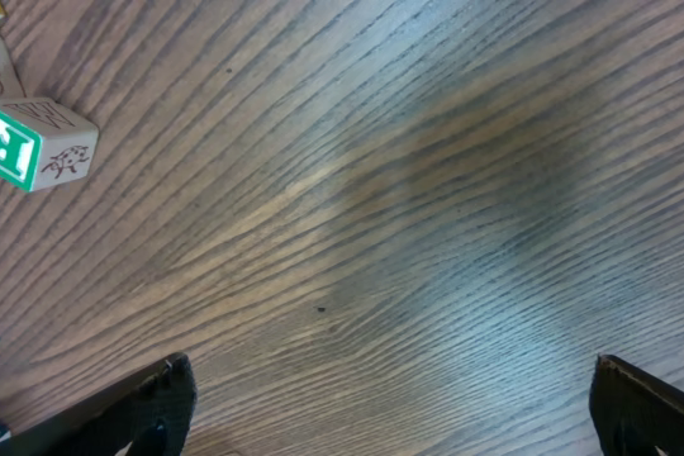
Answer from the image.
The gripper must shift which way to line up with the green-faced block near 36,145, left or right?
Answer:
left
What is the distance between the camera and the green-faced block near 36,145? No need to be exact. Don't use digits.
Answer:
seventeen centimetres
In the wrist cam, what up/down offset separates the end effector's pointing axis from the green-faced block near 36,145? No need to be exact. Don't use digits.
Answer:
up three centimetres
